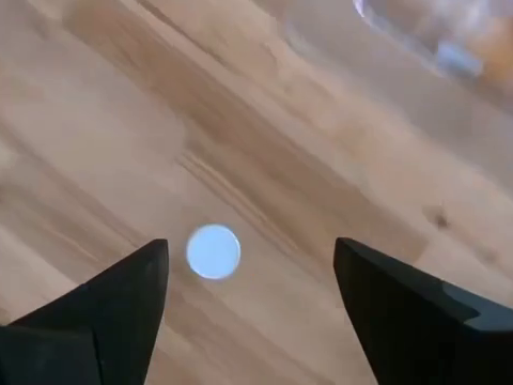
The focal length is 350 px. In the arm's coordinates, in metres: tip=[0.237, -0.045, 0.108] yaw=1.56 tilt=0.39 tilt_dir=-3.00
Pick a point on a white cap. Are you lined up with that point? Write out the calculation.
White cap: pixel (214, 242)
Spot straight below the gripper: (250, 224)
Error right in the image ≈ -0.024 m
Error up in the image ≈ -0.011 m
Image right, in the arm's axes = (cos(yaw), sin(yaw)) = (cos(1.56), sin(1.56)) = (0.011, 1.000)
Image up, in the arm's axes = (-sin(yaw), cos(yaw)) = (-1.000, 0.011)
Move = error right · image right + error up · image up = -0.024 · (0.011, 1.000) + (-0.011) · (-1.000, 0.011) = (0.011, -0.024) m
Target = tip + move = (0.237, -0.045) + (0.011, -0.024) = (0.248, -0.069) m
Distance to move = √(0.011² + (-0.024)²) = 0.026 m
Lined up (within 0.02 m)? 0.026 ≥ 0.02, so no
